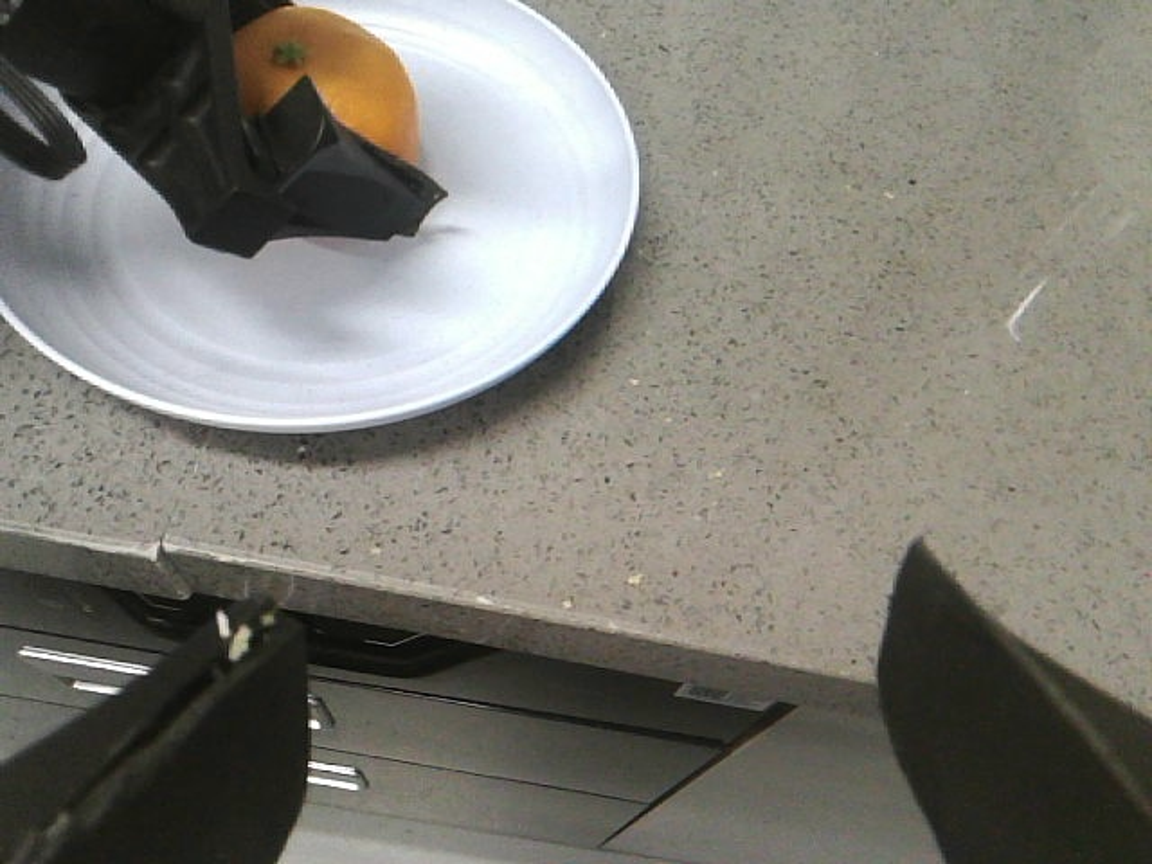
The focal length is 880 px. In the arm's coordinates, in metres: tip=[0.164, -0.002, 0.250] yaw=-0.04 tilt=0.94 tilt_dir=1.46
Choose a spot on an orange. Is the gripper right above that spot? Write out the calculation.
Orange: pixel (290, 44)
Going straight down, the gripper lands at: (541, 829)
Offset right in the image ≈ -0.086 m
Offset up in the image ≈ 0.217 m
Image right, in the arm's axes = (cos(yaw), sin(yaw)) = (cos(-0.04), sin(-0.04)) = (0.999, -0.040)
Image up, in the arm's axes = (-sin(yaw), cos(yaw)) = (0.040, 0.999)
Move = offset right * image right + offset up * image up = -0.086 * (0.999, -0.040) + 0.217 * (0.040, 0.999) = (-0.077, 0.220) m
New position = tip + move = (0.164, -0.002) + (-0.077, 0.220) = (0.087, 0.218) m
Distance to move = sqrt((-0.077)^2 + 0.220^2) = 0.233 m
Lined up (within 0.02 m)? 0.233 >= 0.02, so no
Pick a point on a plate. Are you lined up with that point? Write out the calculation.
Plate: pixel (317, 333)
Going straight down, the gripper lands at: (541, 829)
Offset right in the image ≈ -0.079 m
Offset up in the image ≈ 0.154 m
Image right, in the arm's axes = (cos(yaw), sin(yaw)) = (cos(-0.04), sin(-0.04)) = (0.999, -0.040)
Image up, in the arm's axes = (-sin(yaw), cos(yaw)) = (0.040, 0.999)
Move = offset right * image right + offset up * image up = -0.079 * (0.999, -0.040) + 0.154 * (0.040, 0.999) = (-0.073, 0.157) m
New position = tip + move = (0.164, -0.002) + (-0.073, 0.157) = (0.091, 0.155) m
Distance to move = sqrt((-0.073)^2 + 0.157^2) = 0.173 m
Lined up (within 0.02 m)? 0.173 >= 0.02, so no
